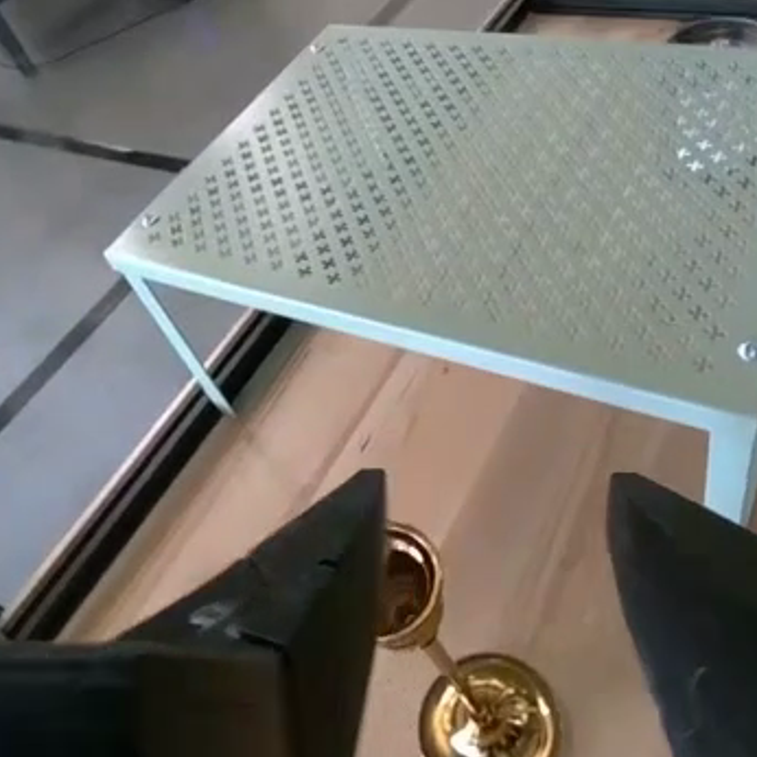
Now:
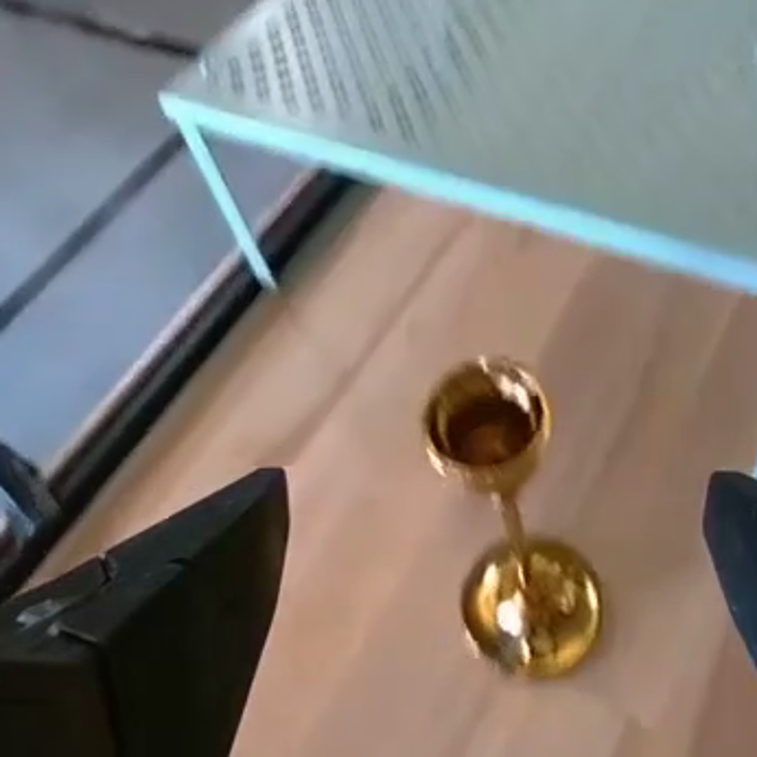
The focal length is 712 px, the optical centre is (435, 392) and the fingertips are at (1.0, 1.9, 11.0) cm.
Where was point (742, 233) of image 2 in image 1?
[642, 364]
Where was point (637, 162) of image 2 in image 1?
[545, 298]
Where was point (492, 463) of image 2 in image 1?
[406, 618]
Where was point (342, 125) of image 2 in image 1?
[272, 276]
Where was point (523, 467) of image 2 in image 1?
[435, 615]
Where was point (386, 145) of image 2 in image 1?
[311, 293]
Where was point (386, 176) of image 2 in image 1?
[313, 320]
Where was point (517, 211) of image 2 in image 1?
[435, 349]
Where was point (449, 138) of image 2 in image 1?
[373, 280]
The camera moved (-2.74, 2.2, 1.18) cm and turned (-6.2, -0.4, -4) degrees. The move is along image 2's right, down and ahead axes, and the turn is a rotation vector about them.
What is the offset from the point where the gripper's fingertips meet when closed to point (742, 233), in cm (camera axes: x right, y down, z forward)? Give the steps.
Same point in image 1: (642, 364)
Lens distortion: small
Corrected for the turn = (642, 364) rotated by (6.2, 0.4, 4) degrees = (653, 301)
Shift in x = 653 - 742 = -89 px
Pixels from centre = 653 - 435 = 218 px
Depth = (focal length * move right - pixels from centre * move ahead) / shift = (712 * (-2.74) - 218 * 1.18) / (-89) = (-1950.88 - 257.24) / (-89) = -2208.12 / (-89) = 24.8 cm
Right of the camera = (x - centre x) * depth / focal length = (742 - 435) * 24.8 / 712 = 10.7 cm
Down from the camera = (y - centre y) * depth / focal length = (233 - 392) * 24.8 / 712 = -5.5 cm
From the fingertips = (right, down, depth) - fingertips = (10.7, -5.5, 24.8) - (1.0, 1.9, 11.0) = (9.7, -7.4, 13.8) cm
Between the fingers? no
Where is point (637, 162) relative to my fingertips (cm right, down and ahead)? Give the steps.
Same point in image 1: (545, 298)
Lens distortion: small
Corrected for the turn = (545, 298) rotated by (6.2, 0.4, 4) degrees = (561, 226)
Shift in x = 561 - 637 = -76 px
Pixels from centre = 561 - 435 = 126 px
Depth = (focal length * move right - pixels from centre * move ahead) / shift = (712 * (-2.74) - 126 * 1.18) / (-76) = (-1950.88 - 148.68) / (-76) = -2099.56 / (-76) = 27.6 cm
Right of the camera = (x - centre x) * depth / focal length = (637 - 435) * 27.6 / 712 = 7.8 cm
Down from the camera = (y - centre y) * depth / focal length = (162 - 392) * 27.6 / 712 = -8.9 cm
From the fingertips = (right, down, depth) - fingertips = (7.8, -8.9, 27.6) - (1.0, 1.9, 11.0) = (6.8, -10.8, 16.6) cm
Between the fingers? no
